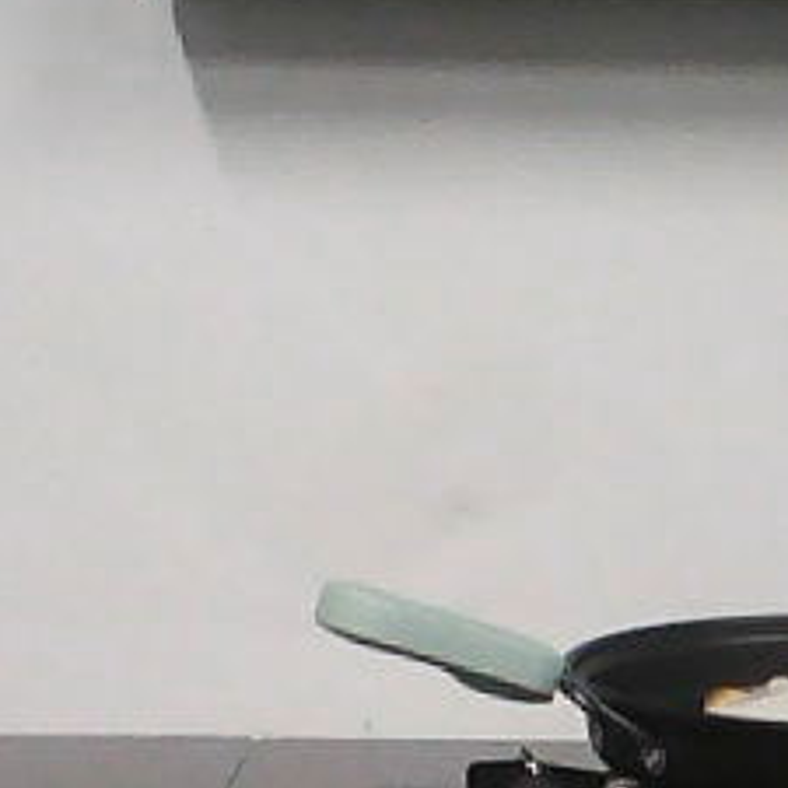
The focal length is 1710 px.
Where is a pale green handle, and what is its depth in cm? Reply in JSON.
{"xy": [509, 663], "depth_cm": 41.3}
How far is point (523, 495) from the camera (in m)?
0.740
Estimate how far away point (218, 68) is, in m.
0.705
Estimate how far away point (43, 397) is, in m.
0.733
